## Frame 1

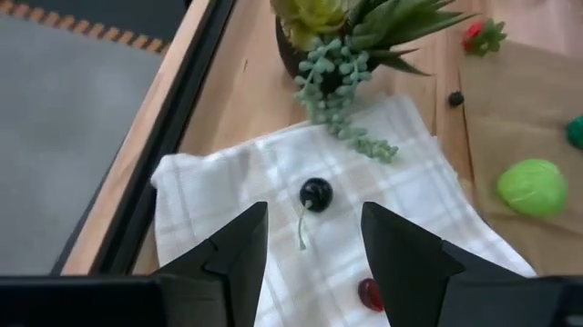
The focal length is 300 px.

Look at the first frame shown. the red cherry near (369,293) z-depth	0.20 m
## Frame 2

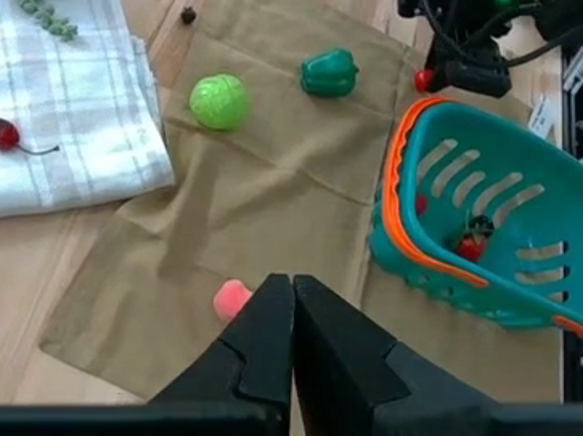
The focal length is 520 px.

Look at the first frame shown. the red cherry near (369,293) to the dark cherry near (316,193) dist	0.08 m
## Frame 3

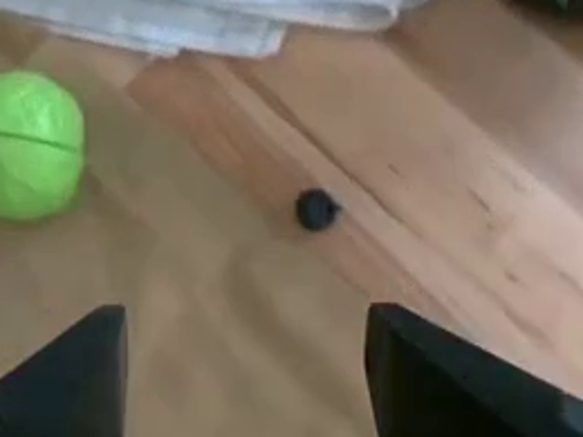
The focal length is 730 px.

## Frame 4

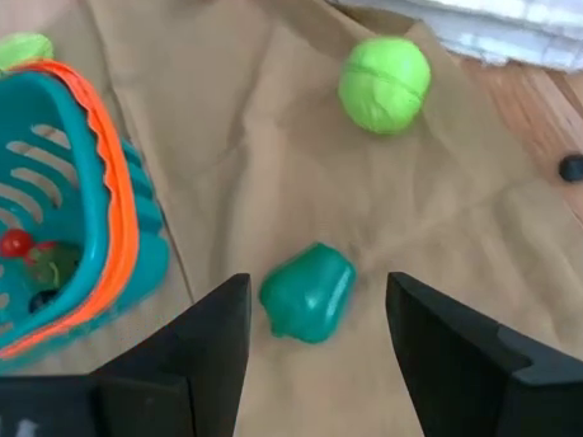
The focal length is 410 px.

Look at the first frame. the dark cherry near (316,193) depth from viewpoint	0.21 m
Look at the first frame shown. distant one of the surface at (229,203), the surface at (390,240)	the surface at (229,203)
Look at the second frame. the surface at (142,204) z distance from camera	0.41 m
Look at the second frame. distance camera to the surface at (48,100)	0.39 m
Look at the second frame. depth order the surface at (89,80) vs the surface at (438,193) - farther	the surface at (438,193)
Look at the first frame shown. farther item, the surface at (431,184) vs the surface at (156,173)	the surface at (431,184)
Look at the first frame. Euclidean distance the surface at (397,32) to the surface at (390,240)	0.19 m
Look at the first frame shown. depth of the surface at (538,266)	0.24 m
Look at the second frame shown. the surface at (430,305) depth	0.50 m
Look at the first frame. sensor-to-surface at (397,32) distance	0.22 m
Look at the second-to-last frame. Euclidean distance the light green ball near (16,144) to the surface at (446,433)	0.19 m
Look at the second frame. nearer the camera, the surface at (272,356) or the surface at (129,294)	the surface at (272,356)
